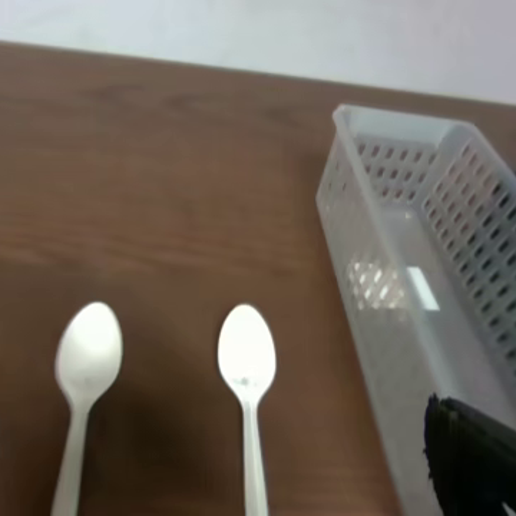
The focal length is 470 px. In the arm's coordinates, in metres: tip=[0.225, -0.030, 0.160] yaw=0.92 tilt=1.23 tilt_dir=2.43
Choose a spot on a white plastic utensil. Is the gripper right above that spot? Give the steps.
White plastic utensil: pixel (245, 337)
Going straight down, the gripper lands: below the picture
Gap right in the picture: about 0.055 m
Gap up in the picture: about 0.132 m
Picture right, in the arm's axes = (cos(yaw), sin(yaw)) = (cos(0.92), sin(0.92)) = (0.606, 0.796)
Picture up, in the arm's axes = (-sin(yaw), cos(yaw)) = (-0.796, 0.606)
Move = gap right * picture right + gap up * picture up = 0.055 * (0.606, 0.796) + 0.132 * (-0.796, 0.606) = (-0.072, 0.124) m
New position = tip + move = (0.225, -0.030) + (-0.072, 0.124) = (0.153, 0.094) m
Length of the move = sqrt((-0.072)^2 + 0.124^2) = 0.143 m
Lined up (within 0.02 m)? 0.143 >= 0.02, so no
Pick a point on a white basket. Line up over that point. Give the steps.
White basket: pixel (490, 324)
Going straight down, the gripper lands: below the picture
Gap right in the picture: about 0.242 m
Gap up in the picture: about 0.161 m
Picture right, in the arm's axes = (cos(yaw), sin(yaw)) = (cos(0.92), sin(0.92)) = (0.606, 0.796)
Picture up, in the arm's axes = (-sin(yaw), cos(yaw)) = (-0.796, 0.606)
Move = gap right * picture right + gap up * picture up = 0.242 * (0.606, 0.796) + 0.161 * (-0.796, 0.606) = (0.018, 0.290) m
New position = tip + move = (0.225, -0.030) + (0.018, 0.290) = (0.243, 0.260) m
Length of the move = sqrt(0.018^2 + 0.290^2) = 0.291 m
Already lined up (within 0.02 m)? 0.291 >= 0.02, so no
